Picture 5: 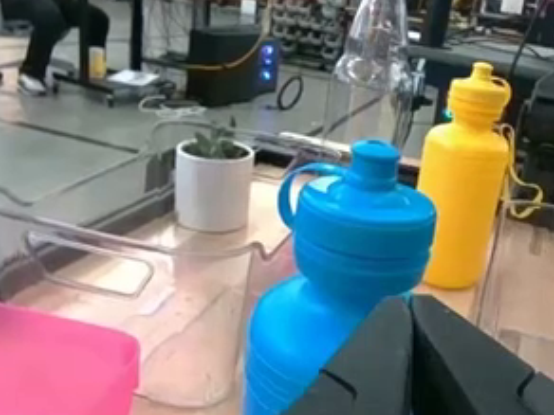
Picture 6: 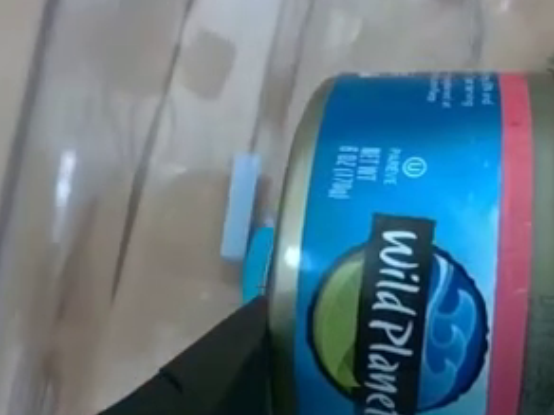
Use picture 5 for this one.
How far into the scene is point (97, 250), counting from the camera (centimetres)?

33.7

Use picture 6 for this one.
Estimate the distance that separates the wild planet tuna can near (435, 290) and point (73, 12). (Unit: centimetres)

18.0

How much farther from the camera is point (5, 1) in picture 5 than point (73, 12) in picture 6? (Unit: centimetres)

421.2

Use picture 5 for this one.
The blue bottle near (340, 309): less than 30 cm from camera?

yep

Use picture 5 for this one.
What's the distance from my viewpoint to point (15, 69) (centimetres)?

485.5

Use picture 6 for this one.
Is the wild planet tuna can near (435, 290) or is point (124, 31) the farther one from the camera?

point (124, 31)

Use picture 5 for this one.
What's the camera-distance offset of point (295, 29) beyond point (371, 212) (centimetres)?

475.4

